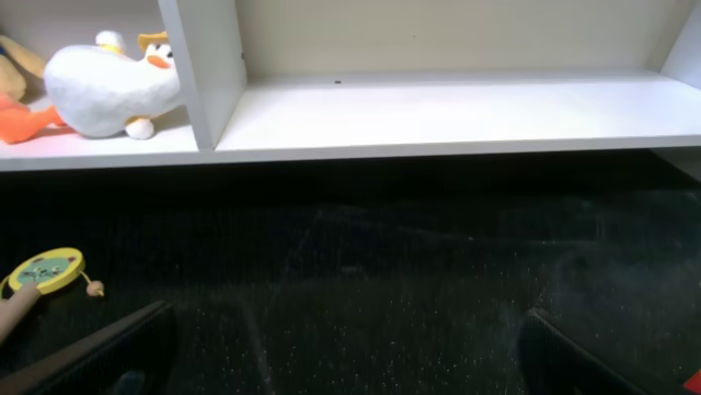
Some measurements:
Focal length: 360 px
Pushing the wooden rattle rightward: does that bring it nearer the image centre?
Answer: yes
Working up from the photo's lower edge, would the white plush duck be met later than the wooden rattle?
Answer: yes
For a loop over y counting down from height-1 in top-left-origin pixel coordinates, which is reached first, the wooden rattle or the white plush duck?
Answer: the wooden rattle
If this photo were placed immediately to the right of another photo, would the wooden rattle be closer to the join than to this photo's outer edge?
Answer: yes
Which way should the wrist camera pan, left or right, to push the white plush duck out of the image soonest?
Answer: right
